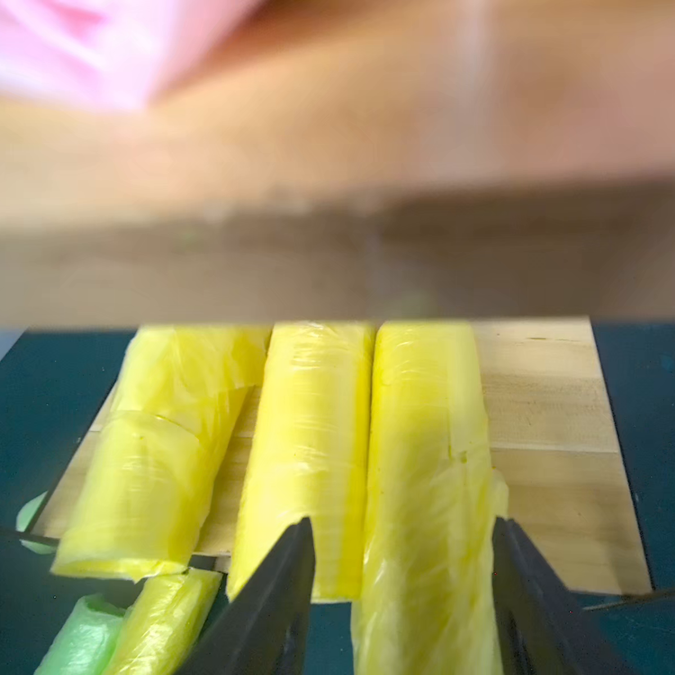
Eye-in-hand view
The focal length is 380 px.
Prompt: If the yellow roll at 310,439 were turned to face toward the green roll at 81,650, which way would it face in the image, left or right?
Response: left

Prompt: After giving the photo a quarter turn to the left, is the gripper above or below the green roll at 81,650?
Response: above

Prompt: With +z pointing forward from the camera, does the green roll at 81,650 have the greater z coordinate compared with the yellow roll at 310,439?
Response: yes

Prompt: Suppose a leash fixed at the camera lets a toy go as far as the green roll at 81,650 at most. Could the toy get to the yellow roll at 310,439?
Response: yes

